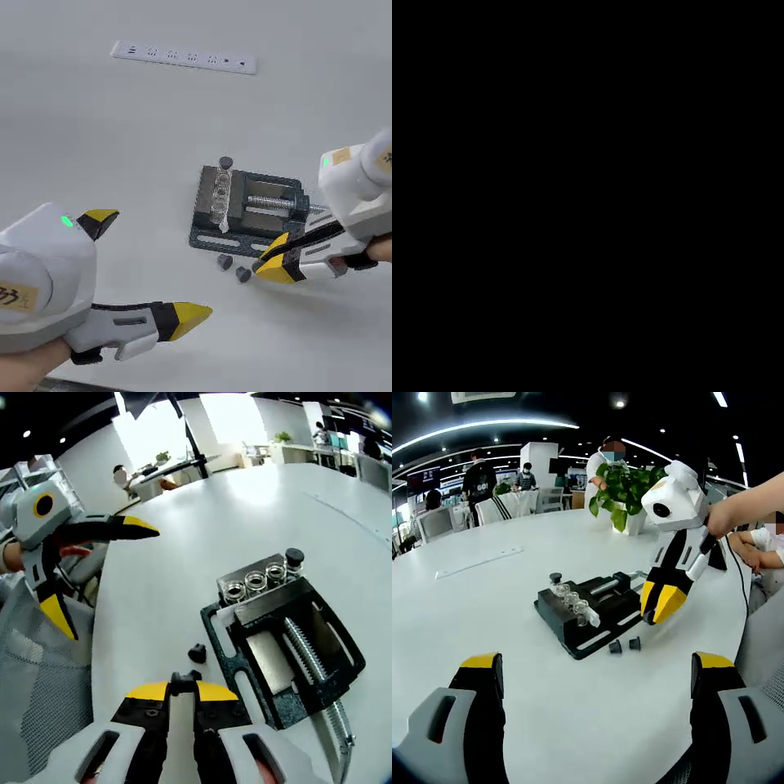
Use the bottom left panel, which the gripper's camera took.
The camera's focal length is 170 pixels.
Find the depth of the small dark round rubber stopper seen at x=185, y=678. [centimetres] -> Approximately 11.2 cm
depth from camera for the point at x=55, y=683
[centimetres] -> Approximately 16.1 cm
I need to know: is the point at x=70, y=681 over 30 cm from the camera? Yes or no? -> No
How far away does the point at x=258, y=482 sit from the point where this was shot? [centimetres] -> Approximately 49.5 cm
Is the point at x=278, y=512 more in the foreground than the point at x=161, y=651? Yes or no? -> No
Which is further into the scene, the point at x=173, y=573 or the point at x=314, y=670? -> The point at x=173, y=573
